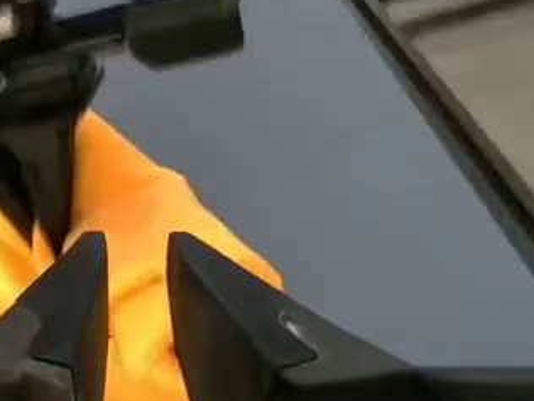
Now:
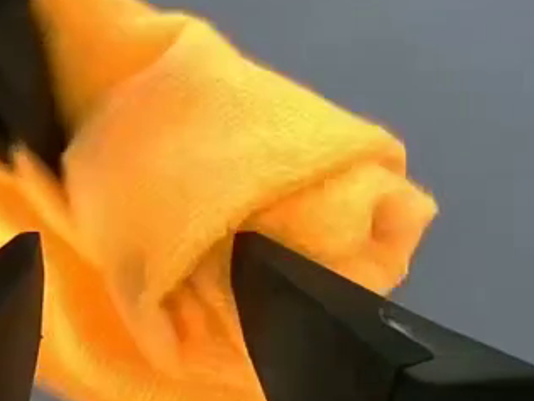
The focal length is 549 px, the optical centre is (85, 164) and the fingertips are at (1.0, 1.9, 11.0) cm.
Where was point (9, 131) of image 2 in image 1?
[33, 214]
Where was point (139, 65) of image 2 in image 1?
[133, 189]
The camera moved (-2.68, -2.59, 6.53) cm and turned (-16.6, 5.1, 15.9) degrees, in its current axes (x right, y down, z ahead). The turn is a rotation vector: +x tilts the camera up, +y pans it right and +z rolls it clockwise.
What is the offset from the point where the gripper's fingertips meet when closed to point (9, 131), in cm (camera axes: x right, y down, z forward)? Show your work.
Match in image 1: (33, 214)
Lens distortion: small
Corrected for the turn = (33, 214) rotated by (16.6, -5.1, -15.9) degrees = (-24, 75)
Parallax in y = 75 - 131 = -56 px
Pixels from centre = 75 - 164 = -89 px
Depth = (focal length * move down - pixels from centre * move ahead) / parallax = (549 * (-2.59) - (-89) * 6.53) / (-56) = (-1421.91 - (-581.17)) / (-56) = -840.74 / (-56) = 15.0 cm
Right of the camera = (x - centre x) * depth / focal length = (9 - 85) * 15.0 / 549 = -2.1 cm
Down from the camera = (y - centre y) * depth / focal length = (131 - 164) * 15.0 / 549 = -0.9 cm
Offset = (right, down, depth) - fingertips = (-2.1, -0.9, 15.0) - (1.0, 1.9, 11.0) = (-3.1, -2.8, 4.0) cm
Is that point where the fingertips would close? no
